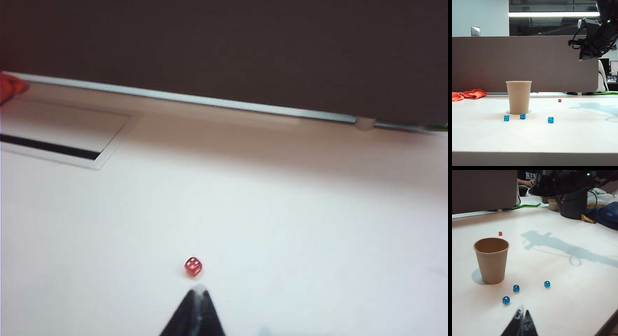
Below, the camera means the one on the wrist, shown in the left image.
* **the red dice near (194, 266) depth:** 0.289 meters
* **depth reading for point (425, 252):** 0.295 meters
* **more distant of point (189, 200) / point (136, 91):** Point (136, 91)
